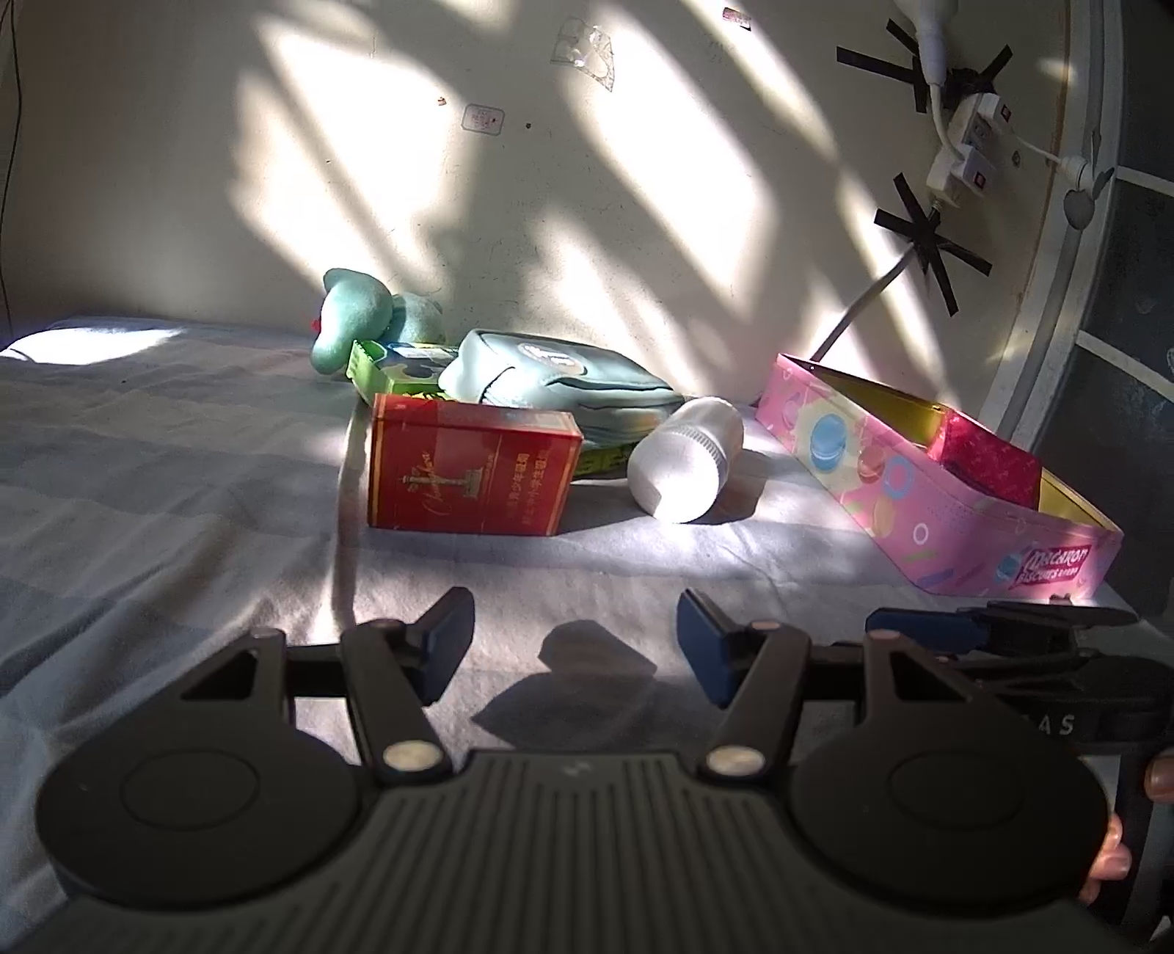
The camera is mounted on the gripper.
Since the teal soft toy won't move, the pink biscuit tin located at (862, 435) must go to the left in the image to meet it.
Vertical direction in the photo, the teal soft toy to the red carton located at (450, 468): down.
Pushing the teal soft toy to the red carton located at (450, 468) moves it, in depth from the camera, closer
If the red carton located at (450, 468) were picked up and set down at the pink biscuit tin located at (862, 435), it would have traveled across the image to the right.
